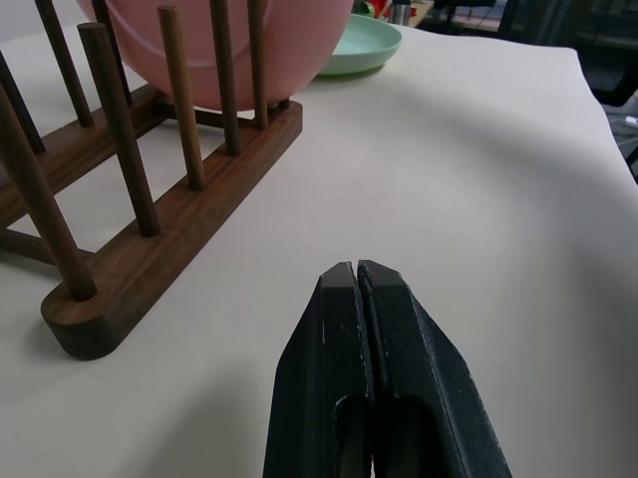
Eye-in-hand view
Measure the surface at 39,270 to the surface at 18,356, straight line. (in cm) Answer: 4.5
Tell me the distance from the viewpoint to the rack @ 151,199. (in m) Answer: 0.155
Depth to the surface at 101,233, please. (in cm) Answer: 19.1
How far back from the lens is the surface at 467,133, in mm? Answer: 301
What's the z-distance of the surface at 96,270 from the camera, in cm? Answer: 14.5
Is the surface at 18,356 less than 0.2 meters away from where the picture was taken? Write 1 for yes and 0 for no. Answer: 1
